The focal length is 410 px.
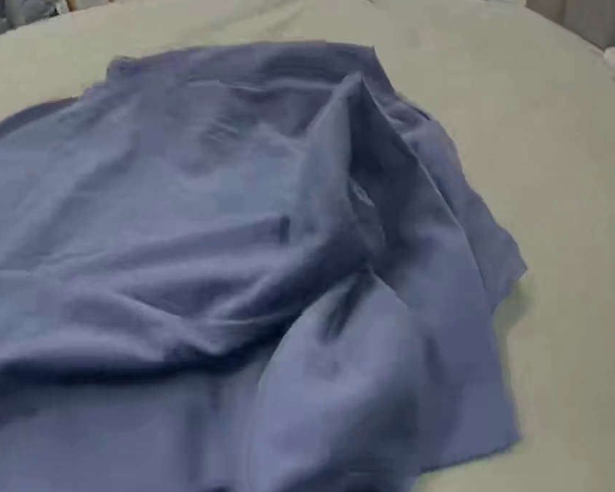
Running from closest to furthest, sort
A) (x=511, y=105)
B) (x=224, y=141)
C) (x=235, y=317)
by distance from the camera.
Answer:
(x=235, y=317) → (x=224, y=141) → (x=511, y=105)

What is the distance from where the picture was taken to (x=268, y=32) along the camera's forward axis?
0.416 m

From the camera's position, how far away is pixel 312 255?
0.136 meters

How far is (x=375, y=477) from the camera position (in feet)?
0.326

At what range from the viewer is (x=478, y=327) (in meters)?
0.134

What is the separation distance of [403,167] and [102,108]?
0.680ft

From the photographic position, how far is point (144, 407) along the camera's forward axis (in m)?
0.117

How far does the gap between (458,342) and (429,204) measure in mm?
60

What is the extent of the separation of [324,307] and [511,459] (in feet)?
0.257

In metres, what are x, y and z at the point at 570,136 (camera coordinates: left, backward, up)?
(-0.199, -0.271, 0.091)

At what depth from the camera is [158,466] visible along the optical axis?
10.4cm

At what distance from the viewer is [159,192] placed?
0.188 metres

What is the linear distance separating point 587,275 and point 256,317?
153mm

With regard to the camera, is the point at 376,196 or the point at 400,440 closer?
the point at 400,440

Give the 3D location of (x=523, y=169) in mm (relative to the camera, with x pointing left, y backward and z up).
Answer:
(-130, -227, 50)

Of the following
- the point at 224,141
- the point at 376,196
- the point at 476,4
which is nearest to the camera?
the point at 376,196

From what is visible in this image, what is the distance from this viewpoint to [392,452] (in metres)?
0.105

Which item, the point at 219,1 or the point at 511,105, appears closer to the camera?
the point at 511,105

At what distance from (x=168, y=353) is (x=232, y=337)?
2.2cm

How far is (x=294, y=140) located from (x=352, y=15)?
37.8cm

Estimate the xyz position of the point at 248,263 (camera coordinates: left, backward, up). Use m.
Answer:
(0.021, -0.147, -0.006)

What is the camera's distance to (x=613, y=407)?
0.118 m

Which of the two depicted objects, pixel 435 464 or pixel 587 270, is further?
pixel 587 270
